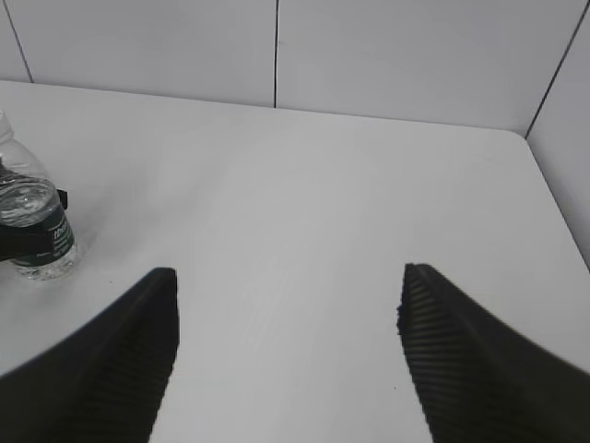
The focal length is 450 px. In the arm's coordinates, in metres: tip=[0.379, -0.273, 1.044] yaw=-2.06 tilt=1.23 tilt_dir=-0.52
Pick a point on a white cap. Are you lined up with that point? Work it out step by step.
White cap: pixel (5, 125)
Where the gripper would land if it went straight down: below the image
Gap right in the image: about -0.211 m
Gap up in the image: about 0.237 m
Image right, in the arm's axes = (cos(yaw), sin(yaw)) = (cos(-2.06), sin(-2.06)) = (-0.470, -0.883)
Image up, in the arm's axes = (-sin(yaw), cos(yaw)) = (0.883, -0.470)
Move = gap right * image right + gap up * image up = -0.211 * (-0.470, -0.883) + 0.237 * (0.883, -0.470) = (0.308, 0.075) m
New position = tip + move = (0.379, -0.273) + (0.308, 0.075) = (0.687, -0.198) m
Length of the move = sqrt(0.308^2 + 0.075^2) = 0.317 m
Lined up (within 0.02 m)? 0.317 >= 0.02, so no
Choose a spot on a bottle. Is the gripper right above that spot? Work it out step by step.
Bottle: pixel (29, 197)
Where the gripper would land if it went straight down: below the image
Gap right in the image: about -0.205 m
Gap up in the image: about 0.224 m
Image right, in the arm's axes = (cos(yaw), sin(yaw)) = (cos(-2.06), sin(-2.06)) = (-0.470, -0.883)
Image up, in the arm's axes = (-sin(yaw), cos(yaw)) = (0.883, -0.470)
Move = gap right * image right + gap up * image up = -0.205 * (-0.470, -0.883) + 0.224 * (0.883, -0.470) = (0.294, 0.076) m
New position = tip + move = (0.379, -0.273) + (0.294, 0.076) = (0.673, -0.197) m
Length of the move = sqrt(0.294^2 + 0.076^2) = 0.304 m
Lined up (within 0.02 m)? 0.304 >= 0.02, so no
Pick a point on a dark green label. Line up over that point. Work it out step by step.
Dark green label: pixel (56, 223)
Where the gripper would land if it went straight down: below the image
Gap right in the image: about -0.195 m
Gap up in the image: about 0.229 m
Image right, in the arm's axes = (cos(yaw), sin(yaw)) = (cos(-2.06), sin(-2.06)) = (-0.470, -0.883)
Image up, in the arm's axes = (-sin(yaw), cos(yaw)) = (0.883, -0.470)
Move = gap right * image right + gap up * image up = -0.195 * (-0.470, -0.883) + 0.229 * (0.883, -0.470) = (0.294, 0.065) m
New position = tip + move = (0.379, -0.273) + (0.294, 0.065) = (0.673, -0.208) m
Length of the move = sqrt(0.294^2 + 0.065^2) = 0.301 m
Already lined up (within 0.02 m)? 0.301 >= 0.02, so no
